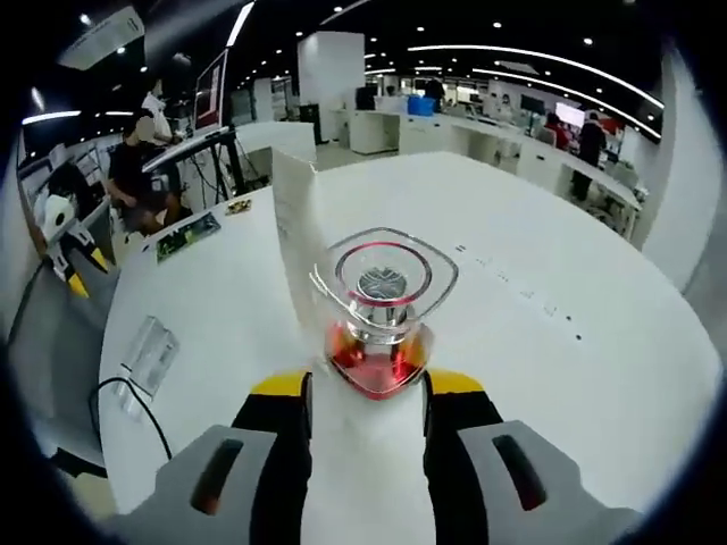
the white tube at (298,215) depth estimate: 11.2 cm
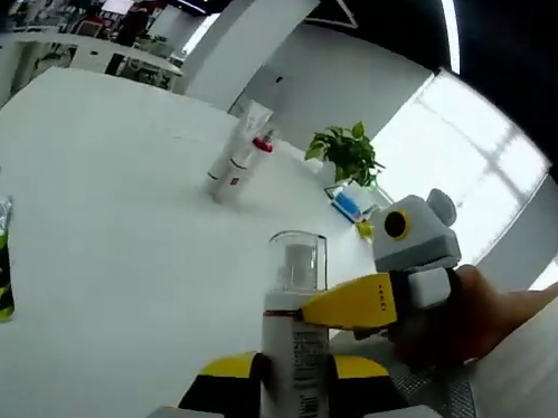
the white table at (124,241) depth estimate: 22.8 cm
